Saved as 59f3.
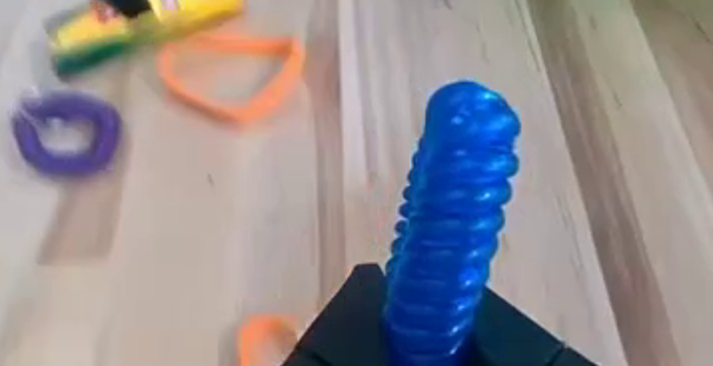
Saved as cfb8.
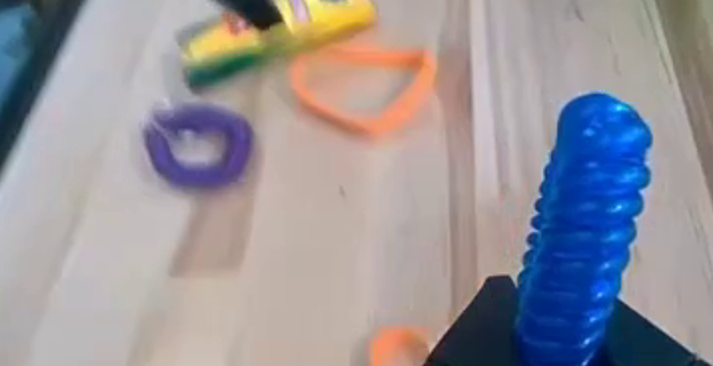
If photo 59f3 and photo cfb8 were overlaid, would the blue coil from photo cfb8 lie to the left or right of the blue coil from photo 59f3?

right

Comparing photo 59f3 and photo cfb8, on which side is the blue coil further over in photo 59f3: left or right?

left

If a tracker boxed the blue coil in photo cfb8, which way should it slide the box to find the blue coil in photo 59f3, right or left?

left

